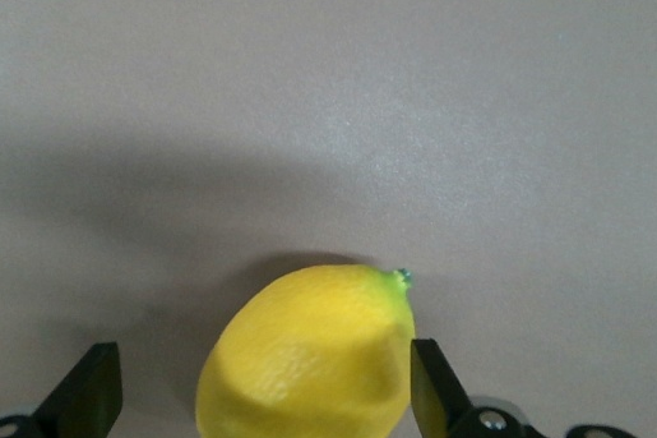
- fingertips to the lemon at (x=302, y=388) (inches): 1.0
